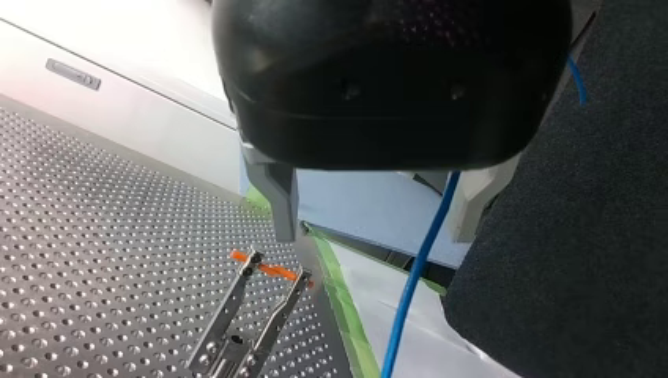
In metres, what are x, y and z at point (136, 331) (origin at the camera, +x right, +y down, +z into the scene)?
(-0.163, 0.102, 0.385)

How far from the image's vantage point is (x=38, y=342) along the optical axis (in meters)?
0.33

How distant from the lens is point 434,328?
2.657ft

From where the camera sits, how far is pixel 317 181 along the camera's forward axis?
1.11 m

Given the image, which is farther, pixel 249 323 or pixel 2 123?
pixel 2 123

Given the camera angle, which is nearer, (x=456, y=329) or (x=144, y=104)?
(x=456, y=329)

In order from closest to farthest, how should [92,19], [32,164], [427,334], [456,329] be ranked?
[32,164] → [427,334] → [456,329] → [92,19]

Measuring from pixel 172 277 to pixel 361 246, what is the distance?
0.55 metres

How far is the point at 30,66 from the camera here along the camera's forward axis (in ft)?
3.58

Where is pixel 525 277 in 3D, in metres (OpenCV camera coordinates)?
(0.316, 0.126, 0.817)

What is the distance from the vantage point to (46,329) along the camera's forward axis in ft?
1.10

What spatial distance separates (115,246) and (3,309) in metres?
0.15

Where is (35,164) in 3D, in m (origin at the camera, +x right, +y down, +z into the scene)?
(-0.355, -0.046, 0.562)

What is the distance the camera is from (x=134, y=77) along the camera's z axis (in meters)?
1.16

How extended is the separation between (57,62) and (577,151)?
1.11 metres

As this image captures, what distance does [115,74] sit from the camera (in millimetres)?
1149

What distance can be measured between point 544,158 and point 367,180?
1.757ft

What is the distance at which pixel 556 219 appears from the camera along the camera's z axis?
0.80 metres

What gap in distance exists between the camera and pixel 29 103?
110.7 cm

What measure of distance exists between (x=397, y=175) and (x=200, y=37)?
2.202ft

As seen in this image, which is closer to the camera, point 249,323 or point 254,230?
point 249,323

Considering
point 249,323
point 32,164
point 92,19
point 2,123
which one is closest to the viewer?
point 249,323

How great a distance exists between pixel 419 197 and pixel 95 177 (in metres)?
0.92
